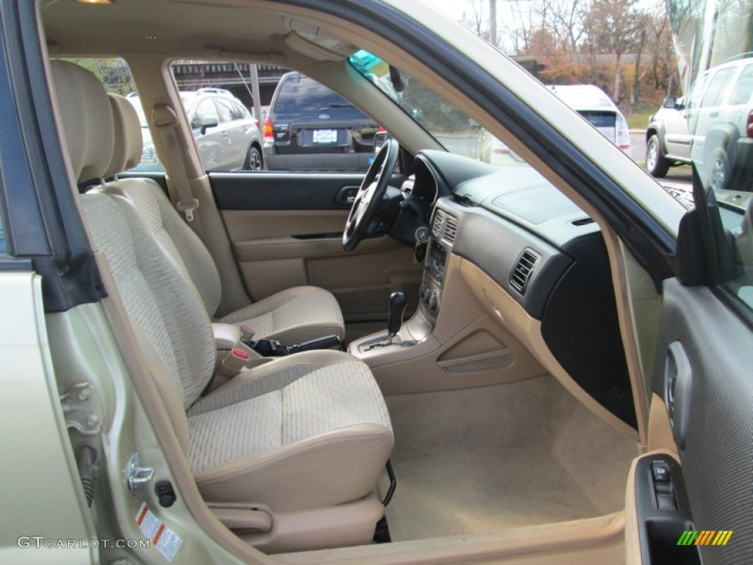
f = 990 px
depth at the seat cushion at 291,434	2.06m
range to the seat backrest at 135,247	2.24m
sensor-to-point 370,274 distance	3.34m
distance camera to the driver seat at 197,259	2.99m
